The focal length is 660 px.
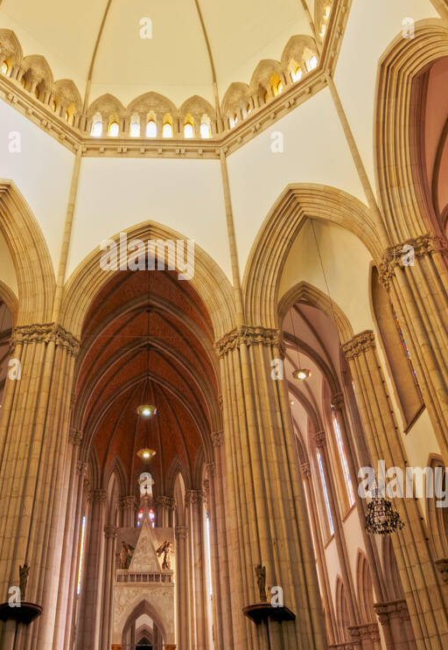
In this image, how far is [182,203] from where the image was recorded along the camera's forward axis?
1704 centimetres

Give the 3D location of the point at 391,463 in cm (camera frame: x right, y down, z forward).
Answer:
(325, 271, 1372)

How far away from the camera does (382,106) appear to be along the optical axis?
13.5m

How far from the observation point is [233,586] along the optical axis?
12.8 metres

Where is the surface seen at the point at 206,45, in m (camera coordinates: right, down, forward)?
(-0.53, -8.03, 18.81)

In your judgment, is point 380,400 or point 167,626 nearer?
point 380,400

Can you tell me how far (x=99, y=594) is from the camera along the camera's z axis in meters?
24.3

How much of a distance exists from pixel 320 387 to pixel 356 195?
896 cm

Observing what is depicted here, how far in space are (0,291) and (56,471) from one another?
5746 millimetres

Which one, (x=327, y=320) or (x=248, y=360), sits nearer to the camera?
(x=248, y=360)

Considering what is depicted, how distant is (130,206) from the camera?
16.8 m

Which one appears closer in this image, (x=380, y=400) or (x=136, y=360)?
(x=380, y=400)

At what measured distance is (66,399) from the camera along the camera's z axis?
1352 centimetres

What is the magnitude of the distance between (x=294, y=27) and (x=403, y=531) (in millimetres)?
12637

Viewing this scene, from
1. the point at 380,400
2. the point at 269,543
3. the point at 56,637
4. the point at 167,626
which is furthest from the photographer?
the point at 167,626

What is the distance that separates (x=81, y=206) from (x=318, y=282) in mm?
6290

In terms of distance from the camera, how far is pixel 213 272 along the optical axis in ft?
52.9

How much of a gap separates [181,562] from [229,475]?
13.4 m

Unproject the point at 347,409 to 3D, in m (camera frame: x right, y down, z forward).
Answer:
(3.30, 2.28, 18.66)

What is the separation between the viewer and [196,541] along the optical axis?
83.8 feet

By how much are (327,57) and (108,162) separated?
6.03 metres

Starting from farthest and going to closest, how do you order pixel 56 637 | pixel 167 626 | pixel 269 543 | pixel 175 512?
pixel 175 512 → pixel 167 626 → pixel 56 637 → pixel 269 543

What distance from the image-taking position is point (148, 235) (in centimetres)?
1673
